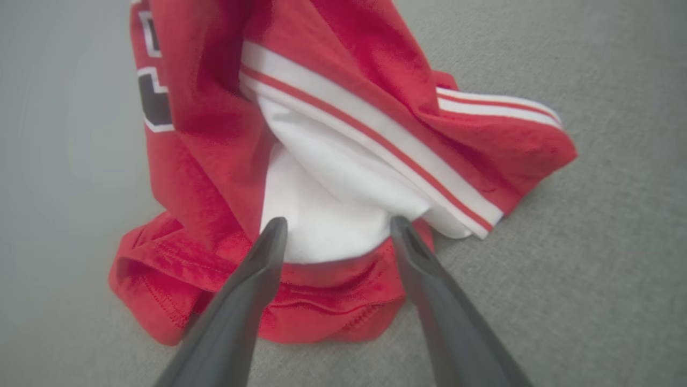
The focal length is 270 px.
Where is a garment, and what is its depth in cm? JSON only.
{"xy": [311, 128], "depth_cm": 10.5}
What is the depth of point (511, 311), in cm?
10.3
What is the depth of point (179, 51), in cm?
8.5
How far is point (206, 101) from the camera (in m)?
0.099
